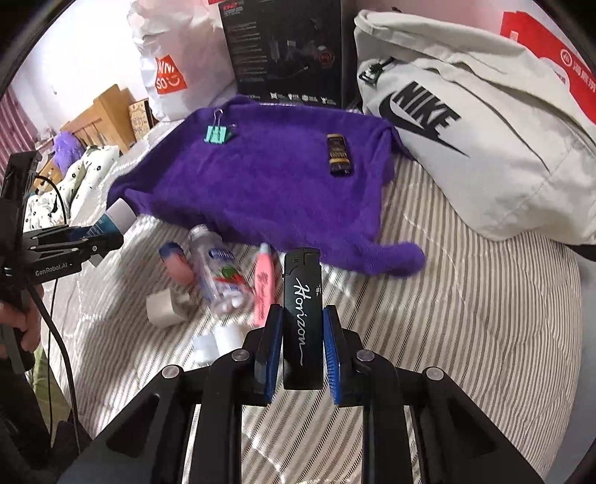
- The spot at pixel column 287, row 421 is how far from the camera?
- ~13.7 centimeters
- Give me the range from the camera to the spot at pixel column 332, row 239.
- ~16.6 centimeters
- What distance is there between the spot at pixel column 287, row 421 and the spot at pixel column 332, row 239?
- ~14.2 centimeters
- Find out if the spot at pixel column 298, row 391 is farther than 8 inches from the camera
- no
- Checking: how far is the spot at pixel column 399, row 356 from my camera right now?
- ~15.4 centimeters
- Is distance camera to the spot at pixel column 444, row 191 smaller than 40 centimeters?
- yes
